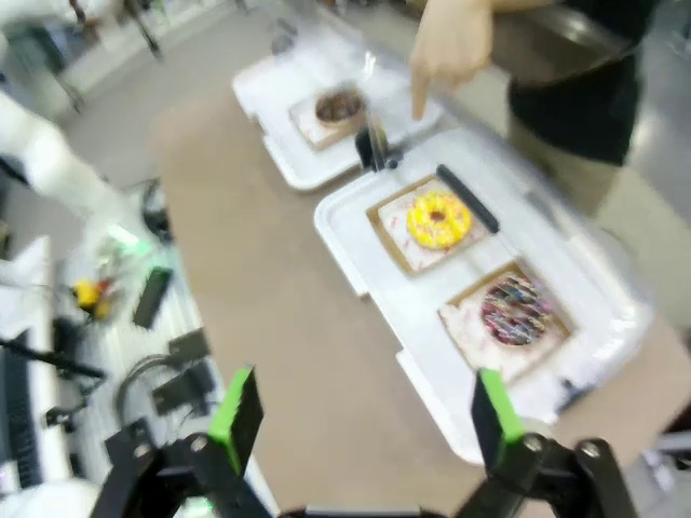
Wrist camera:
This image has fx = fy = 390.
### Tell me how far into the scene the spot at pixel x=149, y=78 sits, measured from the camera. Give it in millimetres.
About 2847 millimetres.

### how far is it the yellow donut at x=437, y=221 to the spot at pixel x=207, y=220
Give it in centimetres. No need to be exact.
About 42 centimetres.

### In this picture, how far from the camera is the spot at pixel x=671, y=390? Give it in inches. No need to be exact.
About 15 inches.

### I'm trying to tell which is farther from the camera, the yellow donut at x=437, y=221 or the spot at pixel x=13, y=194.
The spot at pixel x=13, y=194.

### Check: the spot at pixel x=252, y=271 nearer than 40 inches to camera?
Yes.

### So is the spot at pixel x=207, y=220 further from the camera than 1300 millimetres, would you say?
No.

